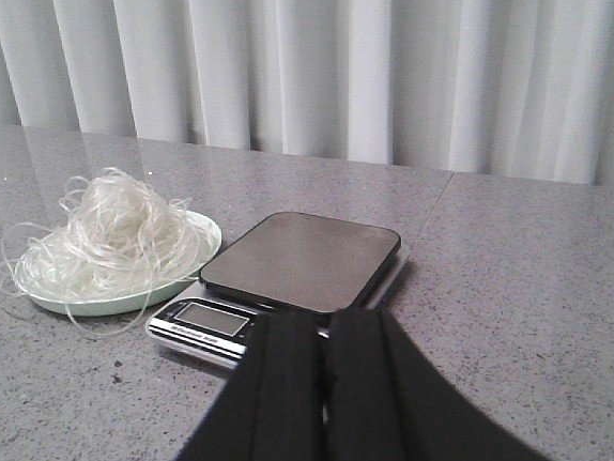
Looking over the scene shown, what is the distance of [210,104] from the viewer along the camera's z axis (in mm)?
858

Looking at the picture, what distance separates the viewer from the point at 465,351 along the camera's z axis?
39.5 centimetres

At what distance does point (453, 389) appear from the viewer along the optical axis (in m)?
0.081

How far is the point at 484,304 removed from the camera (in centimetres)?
44.5

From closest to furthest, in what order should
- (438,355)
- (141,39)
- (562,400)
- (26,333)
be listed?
1. (562,400)
2. (438,355)
3. (26,333)
4. (141,39)

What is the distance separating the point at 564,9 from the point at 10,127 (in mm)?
940

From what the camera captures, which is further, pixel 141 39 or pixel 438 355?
pixel 141 39

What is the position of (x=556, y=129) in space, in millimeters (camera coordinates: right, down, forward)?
(321, -129, 674)

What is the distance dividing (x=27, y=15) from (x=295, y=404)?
109.9cm

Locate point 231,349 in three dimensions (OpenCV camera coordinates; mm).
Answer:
(-53, 83, 374)

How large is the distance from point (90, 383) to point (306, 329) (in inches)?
13.02

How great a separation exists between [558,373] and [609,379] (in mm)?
32

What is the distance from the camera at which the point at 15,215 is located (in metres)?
0.637

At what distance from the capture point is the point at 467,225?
1.883ft

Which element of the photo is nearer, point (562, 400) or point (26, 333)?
point (562, 400)

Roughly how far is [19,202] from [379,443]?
2.321 feet

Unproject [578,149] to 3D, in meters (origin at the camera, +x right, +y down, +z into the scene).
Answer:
(0.343, -0.103, 0.665)

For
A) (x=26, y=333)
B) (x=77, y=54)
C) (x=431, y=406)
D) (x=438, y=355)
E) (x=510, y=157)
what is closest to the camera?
(x=431, y=406)

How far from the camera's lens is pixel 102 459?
1.063 feet

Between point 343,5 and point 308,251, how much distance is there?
435mm

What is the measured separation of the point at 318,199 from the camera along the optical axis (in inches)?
25.57

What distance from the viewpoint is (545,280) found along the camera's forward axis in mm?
473

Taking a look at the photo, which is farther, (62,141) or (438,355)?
(62,141)
